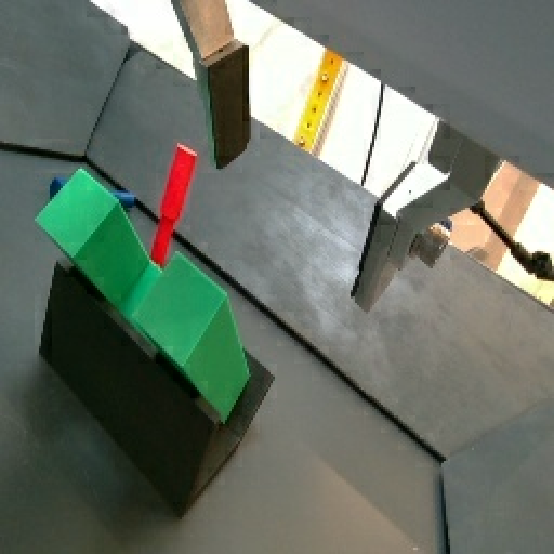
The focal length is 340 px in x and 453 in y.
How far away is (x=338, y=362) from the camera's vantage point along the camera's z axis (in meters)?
0.377

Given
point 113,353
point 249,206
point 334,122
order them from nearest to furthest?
point 113,353 < point 249,206 < point 334,122

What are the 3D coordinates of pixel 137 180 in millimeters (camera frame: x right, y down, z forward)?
(-189, -105, 479)

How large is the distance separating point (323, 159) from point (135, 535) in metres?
0.509

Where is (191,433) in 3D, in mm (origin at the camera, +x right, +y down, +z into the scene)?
(-38, 56, 165)

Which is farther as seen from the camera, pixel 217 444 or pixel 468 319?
pixel 468 319

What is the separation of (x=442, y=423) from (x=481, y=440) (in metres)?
0.036

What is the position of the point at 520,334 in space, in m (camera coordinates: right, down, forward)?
(0.288, 0.047, 0.386)

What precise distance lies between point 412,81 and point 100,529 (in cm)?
17.6

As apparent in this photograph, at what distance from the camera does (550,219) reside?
0.661 metres

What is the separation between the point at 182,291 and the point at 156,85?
495mm

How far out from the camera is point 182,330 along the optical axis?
0.142 metres

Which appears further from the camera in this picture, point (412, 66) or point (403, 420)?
point (403, 420)

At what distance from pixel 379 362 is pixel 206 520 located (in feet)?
0.831

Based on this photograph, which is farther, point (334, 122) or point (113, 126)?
point (334, 122)

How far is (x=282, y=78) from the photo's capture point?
57.7 centimetres

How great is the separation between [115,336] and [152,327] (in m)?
0.048

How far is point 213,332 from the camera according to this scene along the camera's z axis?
149mm

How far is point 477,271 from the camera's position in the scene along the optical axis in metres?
0.418

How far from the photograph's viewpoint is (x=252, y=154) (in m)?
0.496

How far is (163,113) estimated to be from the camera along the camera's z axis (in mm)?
528

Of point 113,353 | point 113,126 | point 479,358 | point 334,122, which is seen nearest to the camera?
point 113,353

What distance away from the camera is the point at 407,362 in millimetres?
376
